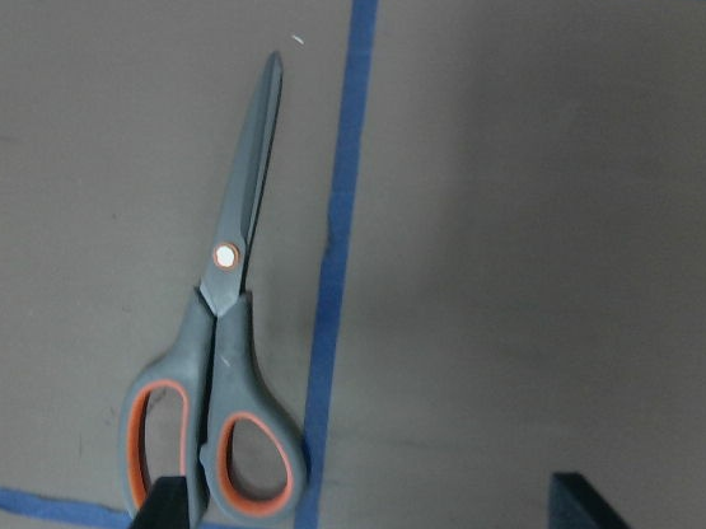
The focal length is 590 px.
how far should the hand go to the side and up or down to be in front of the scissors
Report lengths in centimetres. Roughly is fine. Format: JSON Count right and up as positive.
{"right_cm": -6, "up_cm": 1}

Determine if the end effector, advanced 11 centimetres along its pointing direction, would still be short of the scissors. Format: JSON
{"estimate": false}

